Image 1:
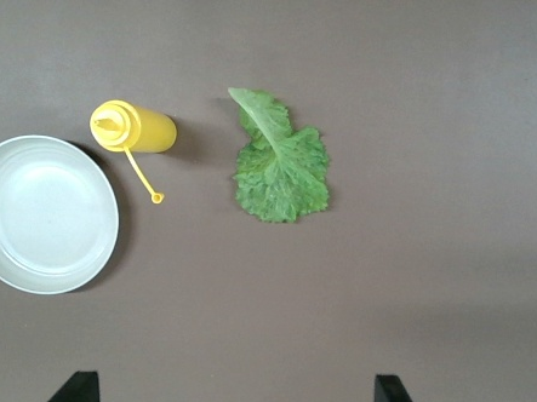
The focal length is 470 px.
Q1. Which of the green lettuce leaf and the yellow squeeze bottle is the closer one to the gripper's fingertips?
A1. the yellow squeeze bottle

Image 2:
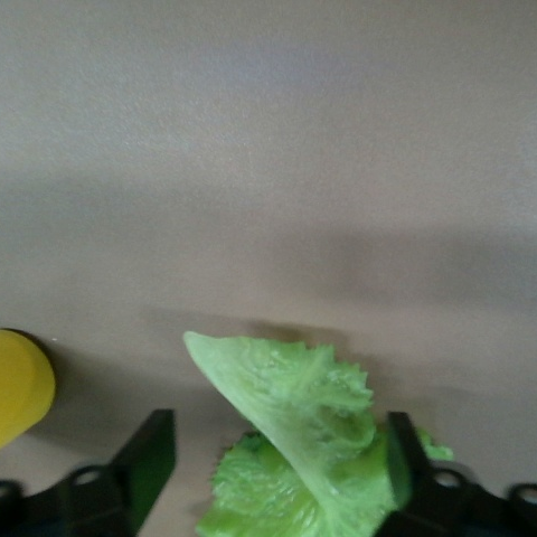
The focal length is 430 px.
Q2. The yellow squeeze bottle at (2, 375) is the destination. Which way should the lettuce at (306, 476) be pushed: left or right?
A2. left

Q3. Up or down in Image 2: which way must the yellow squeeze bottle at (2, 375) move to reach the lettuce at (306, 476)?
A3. down

